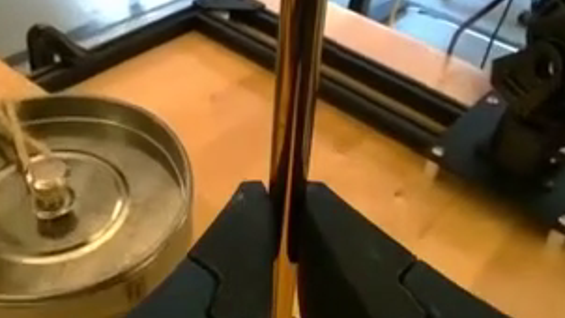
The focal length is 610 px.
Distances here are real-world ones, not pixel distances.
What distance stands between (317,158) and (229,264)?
1.529ft

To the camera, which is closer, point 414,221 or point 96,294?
point 96,294

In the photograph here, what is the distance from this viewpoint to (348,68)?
635mm

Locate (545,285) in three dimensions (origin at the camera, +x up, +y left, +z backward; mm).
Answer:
(-89, -187, -463)

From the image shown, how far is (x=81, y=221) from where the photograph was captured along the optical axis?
0.15m

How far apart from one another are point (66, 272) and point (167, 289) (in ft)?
0.27

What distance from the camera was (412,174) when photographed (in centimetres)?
53.6

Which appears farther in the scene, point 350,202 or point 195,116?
point 195,116

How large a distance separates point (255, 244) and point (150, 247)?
0.235 feet

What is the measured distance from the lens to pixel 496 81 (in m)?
0.49

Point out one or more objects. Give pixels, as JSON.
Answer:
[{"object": "slim brass candle holder", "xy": [302, 42]}, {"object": "gripped stem", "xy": [305, 4]}]

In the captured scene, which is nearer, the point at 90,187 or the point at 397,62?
the point at 90,187

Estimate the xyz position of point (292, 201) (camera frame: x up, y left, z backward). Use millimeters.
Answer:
(-6, -1, -96)

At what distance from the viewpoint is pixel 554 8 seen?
1.442 feet

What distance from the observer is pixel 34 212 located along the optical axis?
6.02 inches

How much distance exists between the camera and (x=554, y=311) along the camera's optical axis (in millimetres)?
447

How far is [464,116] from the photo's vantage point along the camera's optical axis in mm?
565

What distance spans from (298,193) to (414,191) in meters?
0.44
